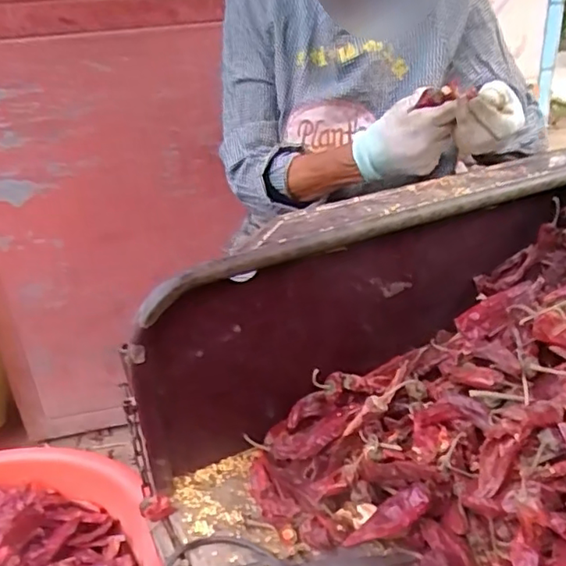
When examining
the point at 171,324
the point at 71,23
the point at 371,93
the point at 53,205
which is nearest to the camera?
the point at 171,324

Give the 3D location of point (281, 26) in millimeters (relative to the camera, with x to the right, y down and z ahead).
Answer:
(-3, -346, 829)

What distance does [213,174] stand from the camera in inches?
45.45

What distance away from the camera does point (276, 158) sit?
0.811 meters

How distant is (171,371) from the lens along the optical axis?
1.740 feet

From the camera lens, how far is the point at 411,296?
2.091 ft

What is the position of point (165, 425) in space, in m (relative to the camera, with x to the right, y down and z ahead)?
(-0.115, 0.139, 0.551)

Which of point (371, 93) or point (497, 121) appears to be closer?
point (497, 121)

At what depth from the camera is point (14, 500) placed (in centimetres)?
83.4

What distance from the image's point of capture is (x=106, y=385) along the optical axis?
4.137ft

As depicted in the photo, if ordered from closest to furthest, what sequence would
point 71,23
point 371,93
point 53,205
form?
point 371,93 → point 71,23 → point 53,205

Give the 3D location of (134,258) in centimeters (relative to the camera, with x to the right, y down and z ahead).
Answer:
(-30.8, -4.8, 120.6)

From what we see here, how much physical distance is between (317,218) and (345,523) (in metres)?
0.294

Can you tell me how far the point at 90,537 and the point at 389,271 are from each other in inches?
22.83

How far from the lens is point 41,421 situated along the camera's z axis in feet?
4.100

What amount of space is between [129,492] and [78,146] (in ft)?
2.039

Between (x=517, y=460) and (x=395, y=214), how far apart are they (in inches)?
10.26

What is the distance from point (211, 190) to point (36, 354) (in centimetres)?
50.6

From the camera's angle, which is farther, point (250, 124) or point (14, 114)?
point (14, 114)

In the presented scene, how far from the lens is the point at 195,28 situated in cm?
103.0

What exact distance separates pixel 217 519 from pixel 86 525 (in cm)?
41.0

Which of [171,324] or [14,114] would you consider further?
[14,114]

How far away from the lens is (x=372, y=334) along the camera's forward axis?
2.067 ft
